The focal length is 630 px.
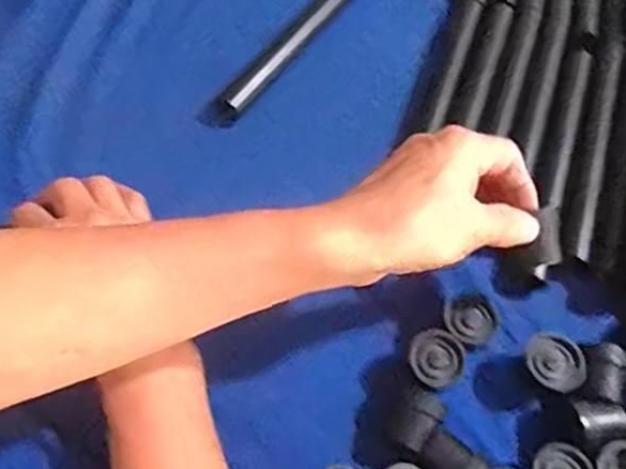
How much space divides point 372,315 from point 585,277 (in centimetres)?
15.4

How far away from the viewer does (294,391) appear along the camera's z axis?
0.427 m

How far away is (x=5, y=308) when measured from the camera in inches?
10.74

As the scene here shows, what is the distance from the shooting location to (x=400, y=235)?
1.041 feet

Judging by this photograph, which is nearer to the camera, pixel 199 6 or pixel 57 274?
pixel 57 274

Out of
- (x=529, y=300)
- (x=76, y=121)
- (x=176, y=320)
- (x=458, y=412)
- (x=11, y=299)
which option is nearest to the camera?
(x=11, y=299)

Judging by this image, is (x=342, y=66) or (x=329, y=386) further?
(x=342, y=66)

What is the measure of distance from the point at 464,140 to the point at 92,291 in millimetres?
202

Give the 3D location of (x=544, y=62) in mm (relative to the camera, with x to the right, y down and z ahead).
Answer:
(196, -146, 521)

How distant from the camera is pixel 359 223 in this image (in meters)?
0.314

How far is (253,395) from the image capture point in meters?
0.425

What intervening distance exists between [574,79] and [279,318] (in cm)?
31.1

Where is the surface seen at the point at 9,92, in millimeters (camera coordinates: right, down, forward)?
(-249, -117, 514)

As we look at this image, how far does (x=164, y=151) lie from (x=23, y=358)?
0.848 ft

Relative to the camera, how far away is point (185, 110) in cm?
52.1

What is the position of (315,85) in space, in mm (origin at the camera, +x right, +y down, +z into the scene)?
(2, -127, 525)

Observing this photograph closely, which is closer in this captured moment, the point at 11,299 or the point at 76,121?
the point at 11,299

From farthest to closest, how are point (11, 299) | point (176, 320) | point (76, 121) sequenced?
1. point (76, 121)
2. point (176, 320)
3. point (11, 299)

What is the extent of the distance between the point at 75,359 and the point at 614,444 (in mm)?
306

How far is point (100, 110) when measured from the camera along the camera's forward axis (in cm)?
51.8

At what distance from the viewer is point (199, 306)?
30.9cm

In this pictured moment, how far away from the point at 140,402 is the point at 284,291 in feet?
0.356

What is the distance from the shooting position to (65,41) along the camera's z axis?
54.2cm
